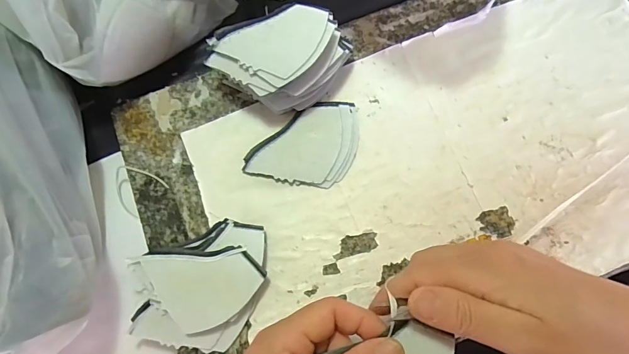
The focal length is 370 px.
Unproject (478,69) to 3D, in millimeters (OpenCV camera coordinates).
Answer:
(154, -100, 341)

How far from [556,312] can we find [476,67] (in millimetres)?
236

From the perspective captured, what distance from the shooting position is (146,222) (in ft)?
1.032

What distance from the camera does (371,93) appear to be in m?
0.338

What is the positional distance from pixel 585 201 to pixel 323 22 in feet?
0.869

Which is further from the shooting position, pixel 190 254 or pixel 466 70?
pixel 466 70

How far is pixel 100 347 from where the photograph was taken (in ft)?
1.048

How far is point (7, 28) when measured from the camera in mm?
293

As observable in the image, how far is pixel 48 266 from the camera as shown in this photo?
25.0cm

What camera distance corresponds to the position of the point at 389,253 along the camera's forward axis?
0.990 feet

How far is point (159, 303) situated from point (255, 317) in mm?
75

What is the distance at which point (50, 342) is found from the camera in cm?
24.9

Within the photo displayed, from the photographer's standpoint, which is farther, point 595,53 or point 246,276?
point 595,53

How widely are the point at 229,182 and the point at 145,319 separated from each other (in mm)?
127

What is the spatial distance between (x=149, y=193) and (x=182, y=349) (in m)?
0.131

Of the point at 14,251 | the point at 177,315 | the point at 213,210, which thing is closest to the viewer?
the point at 14,251

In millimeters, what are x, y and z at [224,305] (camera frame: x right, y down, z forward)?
(-68, 98, 279)

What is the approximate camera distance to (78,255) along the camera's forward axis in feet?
0.915

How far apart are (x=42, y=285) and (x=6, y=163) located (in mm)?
88

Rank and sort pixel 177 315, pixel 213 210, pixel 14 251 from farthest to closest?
pixel 213 210 → pixel 177 315 → pixel 14 251

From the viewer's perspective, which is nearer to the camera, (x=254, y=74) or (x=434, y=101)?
(x=254, y=74)

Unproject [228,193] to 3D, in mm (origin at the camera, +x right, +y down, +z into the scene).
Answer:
(-75, 14, 317)

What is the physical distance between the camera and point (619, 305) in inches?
7.25
